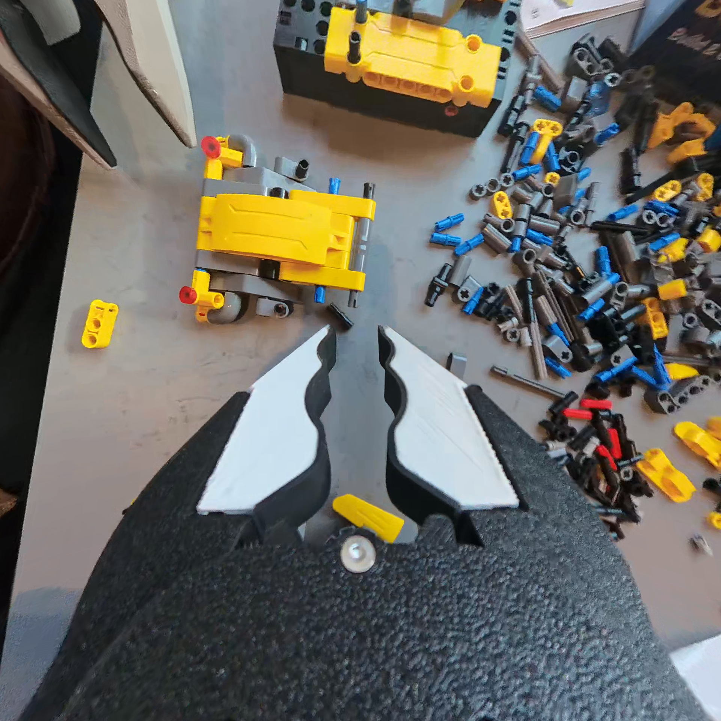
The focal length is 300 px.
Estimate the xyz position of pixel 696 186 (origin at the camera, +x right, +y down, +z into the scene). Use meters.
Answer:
(0.181, -0.094, 0.163)

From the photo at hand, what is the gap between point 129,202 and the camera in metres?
0.15

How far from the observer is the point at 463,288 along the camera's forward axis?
0.16m

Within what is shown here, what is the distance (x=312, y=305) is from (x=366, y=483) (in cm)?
10.1

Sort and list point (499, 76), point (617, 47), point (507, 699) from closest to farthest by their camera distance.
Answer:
point (507, 699)
point (499, 76)
point (617, 47)

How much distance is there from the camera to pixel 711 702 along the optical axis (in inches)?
6.39

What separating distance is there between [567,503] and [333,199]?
0.14 m

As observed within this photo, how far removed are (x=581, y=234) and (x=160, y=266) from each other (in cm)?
22.5

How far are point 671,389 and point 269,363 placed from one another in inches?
8.84

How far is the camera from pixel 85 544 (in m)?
0.16

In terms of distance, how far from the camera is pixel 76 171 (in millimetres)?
269

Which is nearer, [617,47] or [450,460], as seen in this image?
[450,460]

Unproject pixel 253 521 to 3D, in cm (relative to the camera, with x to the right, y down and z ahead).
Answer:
(-2.2, 3.2, 6.1)

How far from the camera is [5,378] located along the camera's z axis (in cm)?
23.1

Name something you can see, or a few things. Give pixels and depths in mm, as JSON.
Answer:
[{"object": "small black pin", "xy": [340, 315], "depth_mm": 157}, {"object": "grey table", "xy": [136, 409], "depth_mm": 156}]

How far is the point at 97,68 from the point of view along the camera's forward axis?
0.15 m

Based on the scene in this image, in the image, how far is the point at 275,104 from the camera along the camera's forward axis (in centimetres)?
15.5

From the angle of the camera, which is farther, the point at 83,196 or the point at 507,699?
the point at 83,196
